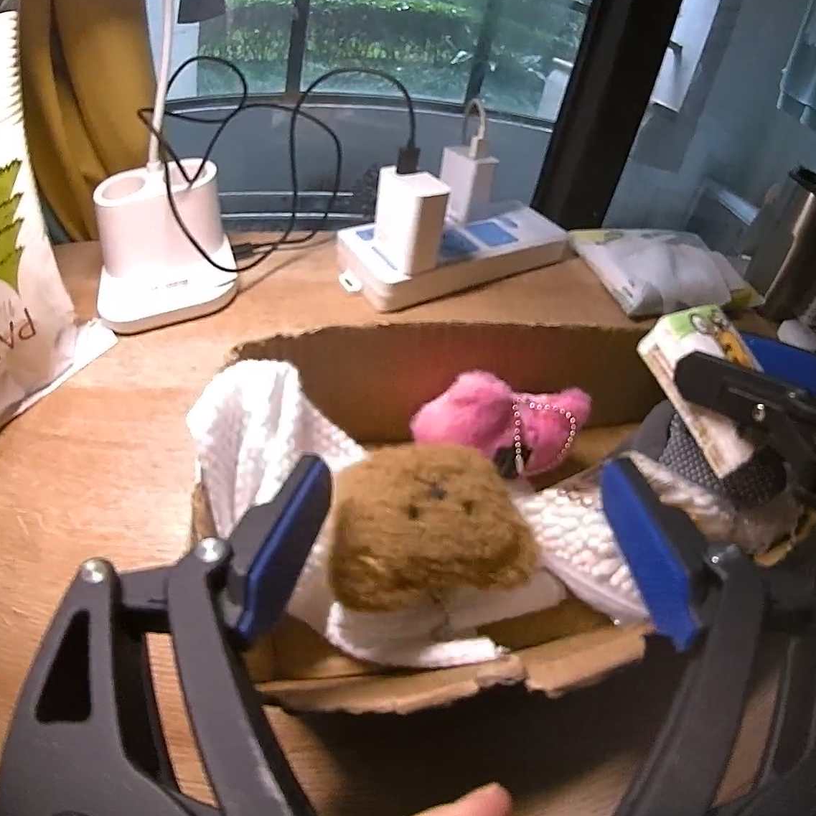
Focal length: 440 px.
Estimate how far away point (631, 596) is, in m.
0.12
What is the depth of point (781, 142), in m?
1.34
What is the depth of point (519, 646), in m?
0.15
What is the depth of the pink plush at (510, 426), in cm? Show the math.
Real span ≈ 6.9 cm
Edges: (417, 410), (573, 438)
Span in pixels = sqrt((573 - 417)^2 + (438 - 410)^2) = 158 px
Depth = focal length * real span / span in pixels = 440 * 6.9 / 158 = 19.2 cm
